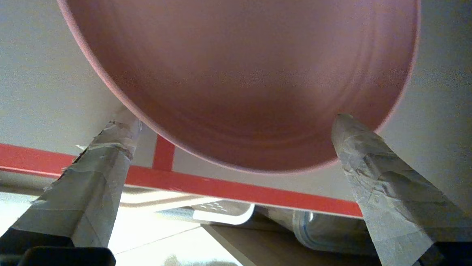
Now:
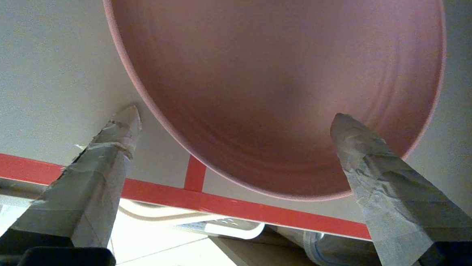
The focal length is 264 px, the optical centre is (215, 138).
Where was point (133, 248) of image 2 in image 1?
[126, 239]
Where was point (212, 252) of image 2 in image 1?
[205, 240]
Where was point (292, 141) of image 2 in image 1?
[261, 113]
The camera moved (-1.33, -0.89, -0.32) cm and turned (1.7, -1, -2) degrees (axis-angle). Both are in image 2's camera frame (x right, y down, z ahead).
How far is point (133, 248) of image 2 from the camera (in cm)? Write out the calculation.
Match in image 1: (126, 239)
Lens distortion: small
Corrected for the turn = (126, 239) rotated by (-1.7, 1, 2) degrees = (126, 244)
Disparity in x = 126 - 133 = -7 px, too small to triangulate
Depth by eye ~ 57.7 cm
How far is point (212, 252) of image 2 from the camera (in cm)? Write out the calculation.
Match in image 1: (205, 240)
Lens distortion: small
Corrected for the turn = (205, 240) rotated by (-1.7, 1, 2) degrees = (206, 249)
Disparity in x = 206 - 212 = -6 px, too small to triangulate
Depth by eye ~ 63.5 cm
